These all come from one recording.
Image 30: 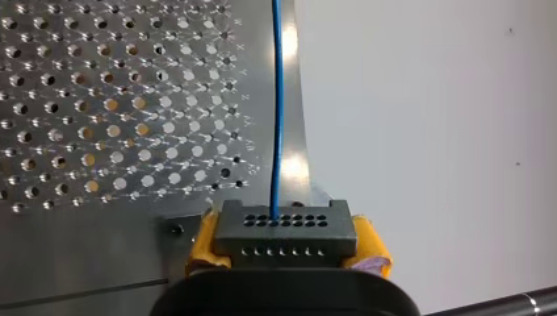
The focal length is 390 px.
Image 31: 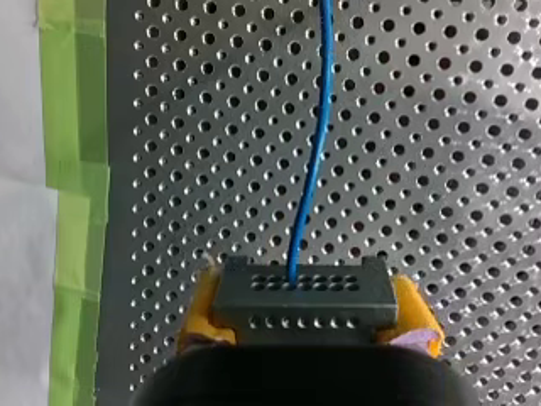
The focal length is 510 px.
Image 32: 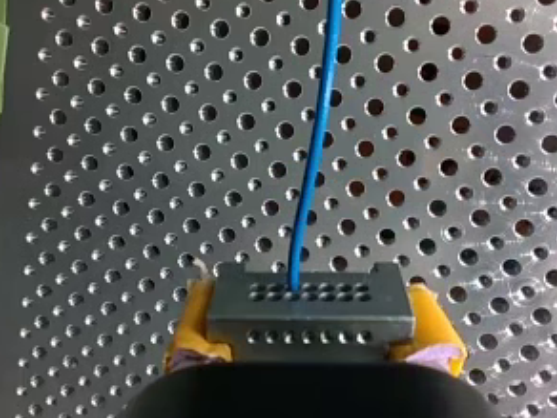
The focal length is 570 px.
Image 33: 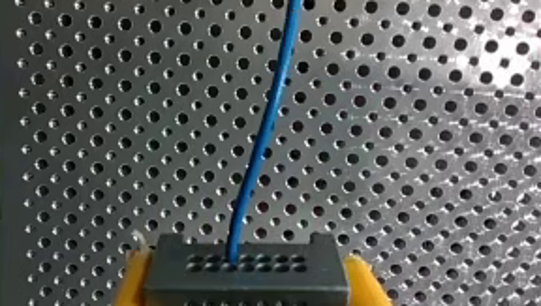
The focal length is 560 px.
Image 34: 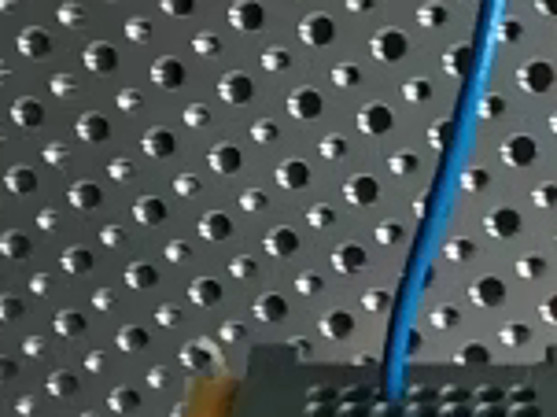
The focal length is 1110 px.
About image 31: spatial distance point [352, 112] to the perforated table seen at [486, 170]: 10 cm
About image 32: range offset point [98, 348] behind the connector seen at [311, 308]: 22 cm
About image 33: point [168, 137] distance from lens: 40 cm
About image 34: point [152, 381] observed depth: 34 cm
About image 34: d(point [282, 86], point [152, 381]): 10 cm
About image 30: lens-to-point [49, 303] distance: 29 cm
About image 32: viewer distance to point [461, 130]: 27 cm
